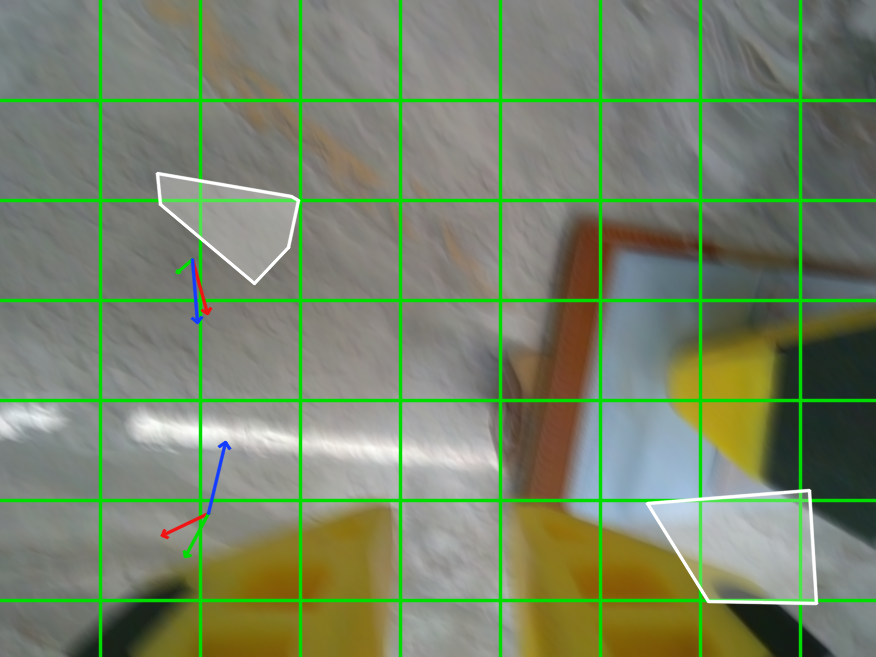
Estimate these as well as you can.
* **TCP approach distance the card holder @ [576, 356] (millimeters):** 79
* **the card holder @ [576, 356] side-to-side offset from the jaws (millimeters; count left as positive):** -39
